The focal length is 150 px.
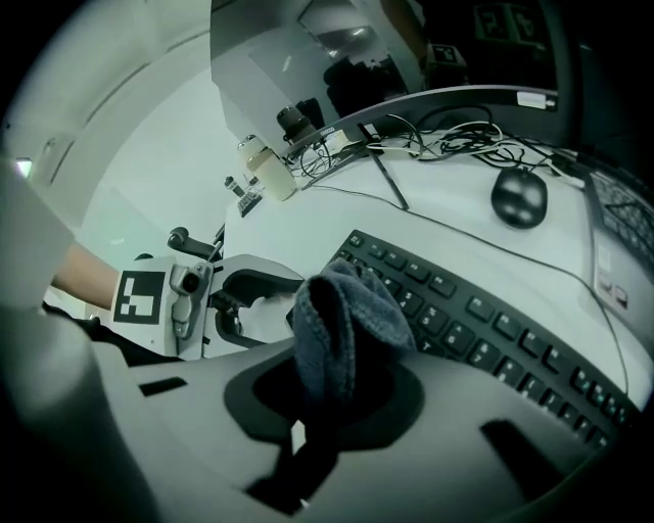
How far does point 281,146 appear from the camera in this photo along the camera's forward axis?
0.435 m

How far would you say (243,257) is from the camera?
0.548ft

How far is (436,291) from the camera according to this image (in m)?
0.089

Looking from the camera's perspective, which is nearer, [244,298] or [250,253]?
[244,298]

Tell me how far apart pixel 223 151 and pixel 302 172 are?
6.099 ft

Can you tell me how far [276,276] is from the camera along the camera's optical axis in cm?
16.2

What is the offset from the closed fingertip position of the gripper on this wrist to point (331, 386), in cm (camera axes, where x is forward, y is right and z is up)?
(-4.1, 0.9, -1.2)

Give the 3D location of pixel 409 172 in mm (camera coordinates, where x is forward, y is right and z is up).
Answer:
(218, 137, 145)

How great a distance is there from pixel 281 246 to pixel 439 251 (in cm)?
25.9

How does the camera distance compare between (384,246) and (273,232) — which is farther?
(273,232)

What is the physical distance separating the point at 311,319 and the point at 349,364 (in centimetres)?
3.0

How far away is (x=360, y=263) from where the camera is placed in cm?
13.8

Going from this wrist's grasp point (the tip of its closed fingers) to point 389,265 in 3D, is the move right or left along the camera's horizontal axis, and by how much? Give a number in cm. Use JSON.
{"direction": "right", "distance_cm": 5.8}

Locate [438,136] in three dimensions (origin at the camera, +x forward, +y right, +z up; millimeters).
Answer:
(218, 224, 247)

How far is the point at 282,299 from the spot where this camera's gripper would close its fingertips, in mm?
115

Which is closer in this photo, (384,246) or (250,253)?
(384,246)

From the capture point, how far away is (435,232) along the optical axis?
5.53 inches

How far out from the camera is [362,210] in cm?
22.4

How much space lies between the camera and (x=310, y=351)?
61mm

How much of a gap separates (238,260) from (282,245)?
135 millimetres

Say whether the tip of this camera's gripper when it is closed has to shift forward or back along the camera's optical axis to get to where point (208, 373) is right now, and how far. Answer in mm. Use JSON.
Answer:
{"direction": "back", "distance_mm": 61}

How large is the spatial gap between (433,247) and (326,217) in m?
0.182

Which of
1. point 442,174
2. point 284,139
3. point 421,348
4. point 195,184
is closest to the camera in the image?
point 421,348

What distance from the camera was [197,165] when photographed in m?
1.437

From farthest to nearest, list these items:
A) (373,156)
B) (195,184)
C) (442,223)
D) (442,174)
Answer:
(195,184)
(373,156)
(442,174)
(442,223)

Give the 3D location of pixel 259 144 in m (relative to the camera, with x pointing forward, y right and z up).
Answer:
(0.348, -0.187, 0.319)

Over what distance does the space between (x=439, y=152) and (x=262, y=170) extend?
0.426 m
